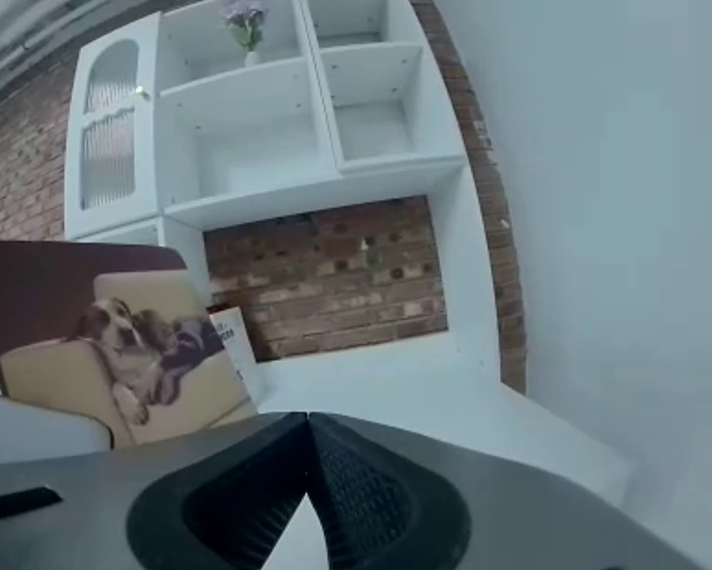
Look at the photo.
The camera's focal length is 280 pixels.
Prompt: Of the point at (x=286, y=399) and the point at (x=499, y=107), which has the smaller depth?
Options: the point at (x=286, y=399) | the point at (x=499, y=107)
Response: the point at (x=286, y=399)

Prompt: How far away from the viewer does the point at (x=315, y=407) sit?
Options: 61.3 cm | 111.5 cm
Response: 61.3 cm

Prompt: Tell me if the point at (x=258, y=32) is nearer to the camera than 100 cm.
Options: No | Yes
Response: Yes

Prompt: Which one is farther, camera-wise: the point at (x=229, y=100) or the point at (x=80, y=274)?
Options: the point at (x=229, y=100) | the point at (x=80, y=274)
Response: the point at (x=229, y=100)

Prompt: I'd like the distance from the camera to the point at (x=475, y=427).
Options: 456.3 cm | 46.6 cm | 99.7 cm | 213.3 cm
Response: 46.6 cm

